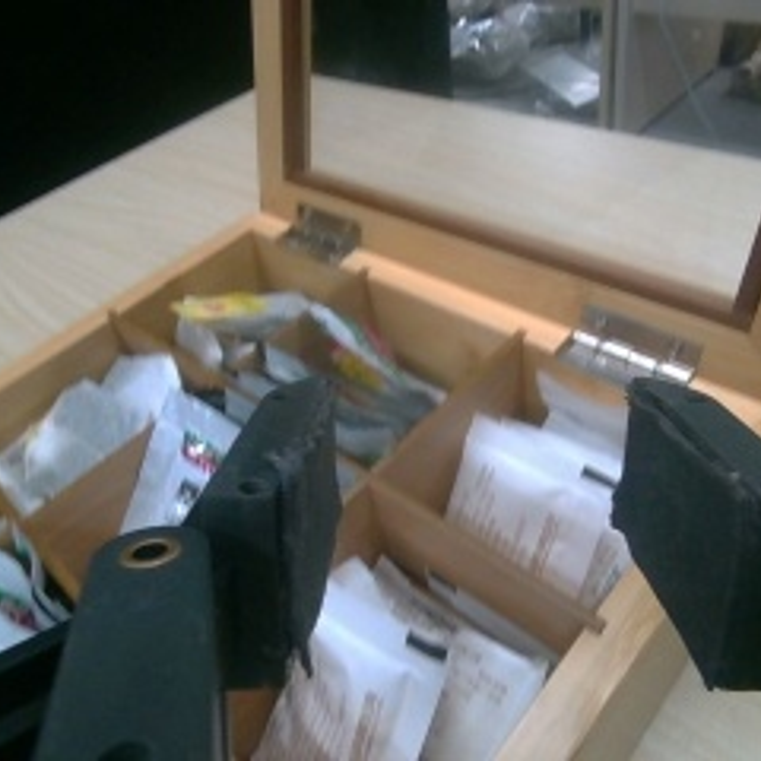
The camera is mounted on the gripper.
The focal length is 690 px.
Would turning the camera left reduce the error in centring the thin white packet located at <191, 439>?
yes

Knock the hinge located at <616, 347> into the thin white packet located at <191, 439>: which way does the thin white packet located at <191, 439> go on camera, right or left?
left

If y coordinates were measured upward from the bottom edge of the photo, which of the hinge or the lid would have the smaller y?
the hinge

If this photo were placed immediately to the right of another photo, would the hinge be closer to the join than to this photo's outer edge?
no

